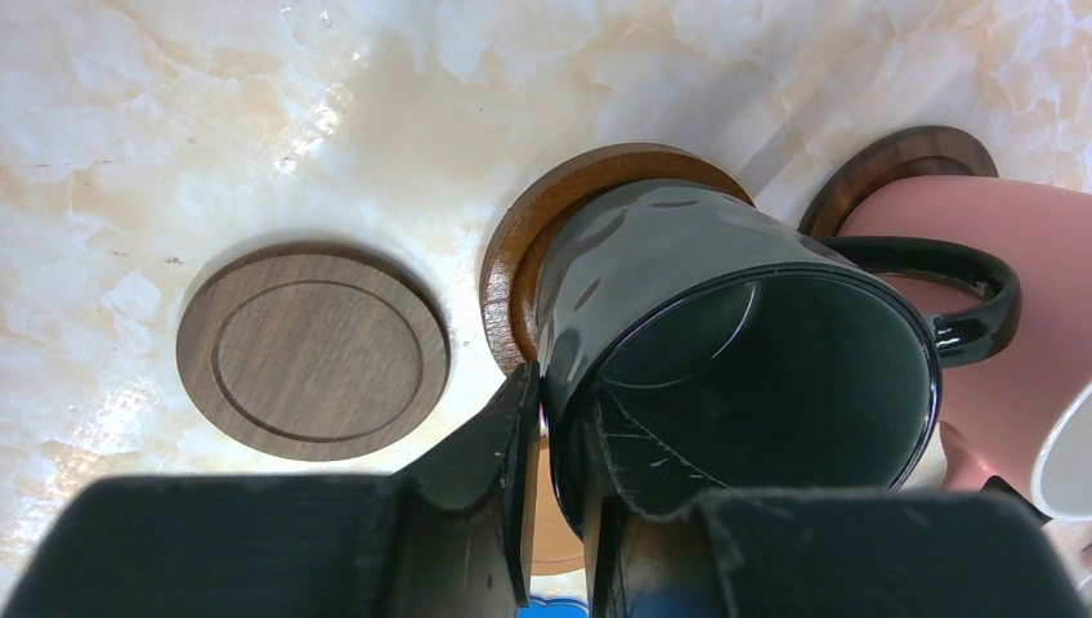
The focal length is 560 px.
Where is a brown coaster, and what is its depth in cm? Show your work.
Pixel: (312, 344)
Edges: (177, 352), (447, 352)
Size in pixels = 447 − 177 = 270 px
Actual size ≈ 8.9 cm
Distance from the camera = focal length × actual size ÷ size in pixels = 560 × 8.9 ÷ 270 = 18.5 cm
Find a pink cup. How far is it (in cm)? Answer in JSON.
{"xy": [1014, 404], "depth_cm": 13.9}
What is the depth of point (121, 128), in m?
0.15
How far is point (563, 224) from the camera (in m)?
0.18
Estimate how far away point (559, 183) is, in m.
0.18
